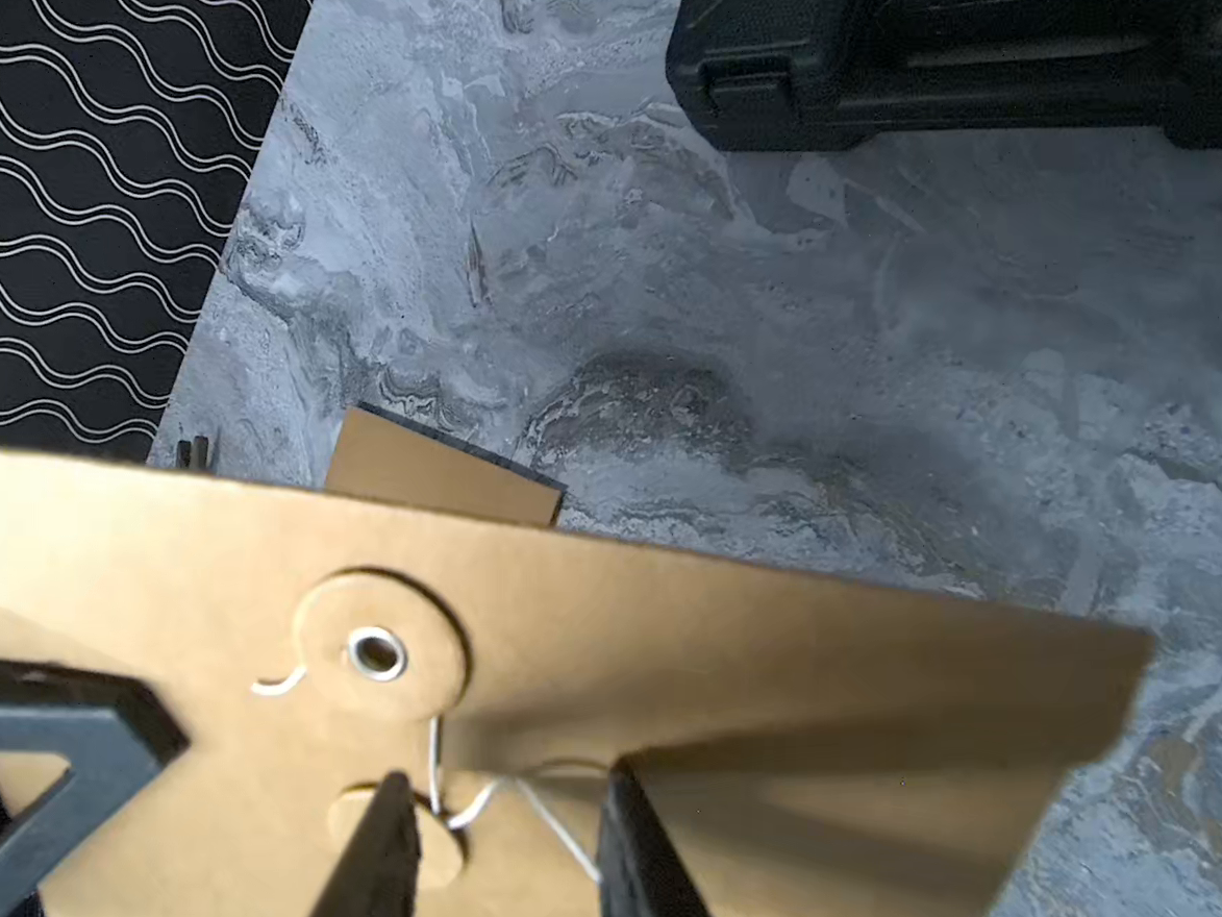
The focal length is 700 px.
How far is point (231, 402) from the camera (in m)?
0.544
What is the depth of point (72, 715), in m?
0.102
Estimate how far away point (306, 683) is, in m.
0.095
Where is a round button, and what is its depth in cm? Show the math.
Pixel: (377, 638)
Edge pixels: (294, 621), (467, 670)
Size in pixels = √((467 − 294)² + (670 − 621)²) = 180 px
Actual size ≈ 2.3 cm
Depth = focal length × actual size ÷ size in pixels = 700 × 2.3 ÷ 180 = 8.9 cm
